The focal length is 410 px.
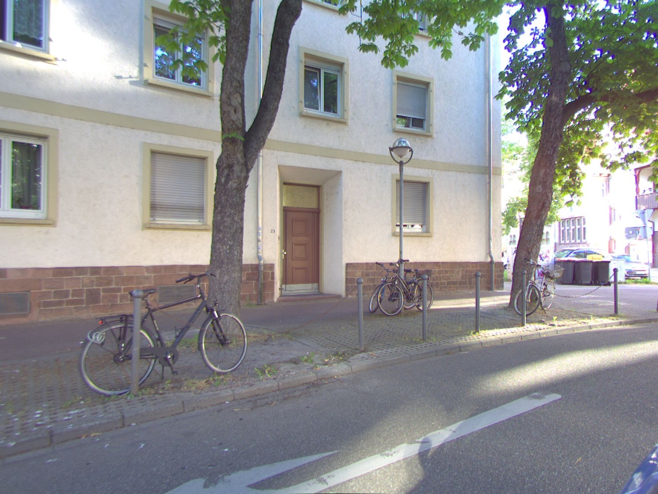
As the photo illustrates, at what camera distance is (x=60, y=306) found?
7922 millimetres

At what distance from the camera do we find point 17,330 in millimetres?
7006

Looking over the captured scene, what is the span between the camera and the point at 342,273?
11.4 m

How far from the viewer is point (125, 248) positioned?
865 centimetres

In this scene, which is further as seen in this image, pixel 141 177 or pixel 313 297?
pixel 313 297

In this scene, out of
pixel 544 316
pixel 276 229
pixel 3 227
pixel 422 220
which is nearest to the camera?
pixel 3 227

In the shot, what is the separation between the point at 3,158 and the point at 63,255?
1.95 meters

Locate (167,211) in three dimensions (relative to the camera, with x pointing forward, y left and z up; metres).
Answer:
(9.24, 3.59, 0.76)

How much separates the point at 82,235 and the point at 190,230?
2.09m

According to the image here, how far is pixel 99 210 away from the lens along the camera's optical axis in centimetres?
838

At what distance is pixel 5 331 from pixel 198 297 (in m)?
4.54

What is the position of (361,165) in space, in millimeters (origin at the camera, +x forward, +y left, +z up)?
(11647, -948, 2255)

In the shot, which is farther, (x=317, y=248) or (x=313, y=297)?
(x=317, y=248)

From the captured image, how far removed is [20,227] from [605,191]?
46779 millimetres

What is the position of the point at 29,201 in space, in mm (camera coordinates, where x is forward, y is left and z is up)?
(8197, 5867, 850)

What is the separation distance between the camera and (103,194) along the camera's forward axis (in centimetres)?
843

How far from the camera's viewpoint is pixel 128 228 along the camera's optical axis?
28.5 feet

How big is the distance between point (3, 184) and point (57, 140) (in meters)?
1.20

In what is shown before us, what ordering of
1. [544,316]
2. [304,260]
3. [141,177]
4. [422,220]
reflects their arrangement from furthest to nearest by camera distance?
[422,220] → [304,260] → [141,177] → [544,316]

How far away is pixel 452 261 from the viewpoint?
12.8 metres

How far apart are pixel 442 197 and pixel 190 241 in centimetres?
764

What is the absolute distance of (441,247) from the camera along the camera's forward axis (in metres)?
12.7

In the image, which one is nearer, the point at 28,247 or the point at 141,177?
the point at 28,247
